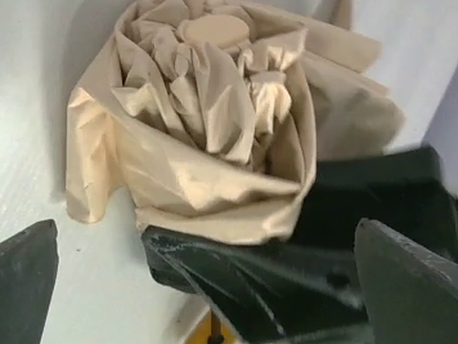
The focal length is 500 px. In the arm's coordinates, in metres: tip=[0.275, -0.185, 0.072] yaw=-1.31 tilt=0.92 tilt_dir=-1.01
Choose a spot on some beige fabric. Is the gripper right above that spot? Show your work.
Beige fabric: at (212, 132)
Going straight down, the gripper lands at: (73, 159)
Gap right in the image ≈ 0.023 m
Gap up in the image ≈ 0.018 m
Image right, in the arm's axes = (cos(yaw), sin(yaw)) = (cos(-1.31), sin(-1.31)) = (0.258, -0.966)
Image up, in the arm's axes = (-sin(yaw), cos(yaw)) = (0.966, 0.258)
Move = gap right × image right + gap up × image up = 0.023 × (0.258, -0.966) + 0.018 × (0.966, 0.258) = (0.023, -0.018) m
Target = tip + move = (0.275, -0.185) + (0.023, -0.018) = (0.298, -0.203) m
Distance to move = √(0.023² + (-0.018)²) = 0.029 m
Lined up (within 0.02 m)? 0.029 ≥ 0.02, so no
